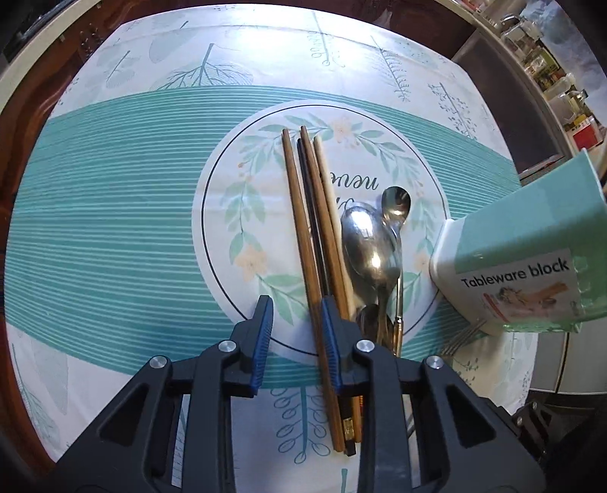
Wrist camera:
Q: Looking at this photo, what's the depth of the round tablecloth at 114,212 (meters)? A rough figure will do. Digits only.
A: 0.12
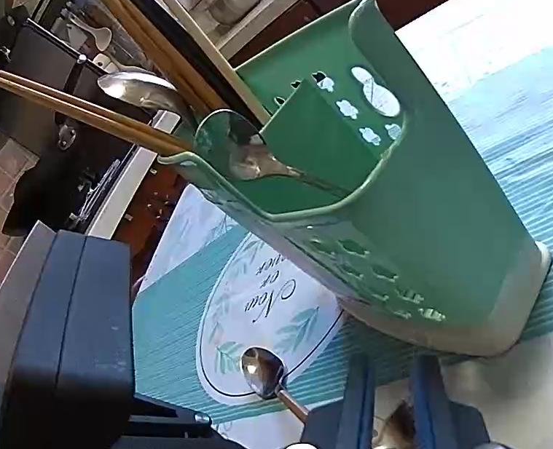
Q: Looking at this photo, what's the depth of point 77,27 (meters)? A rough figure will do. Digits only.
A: 1.13
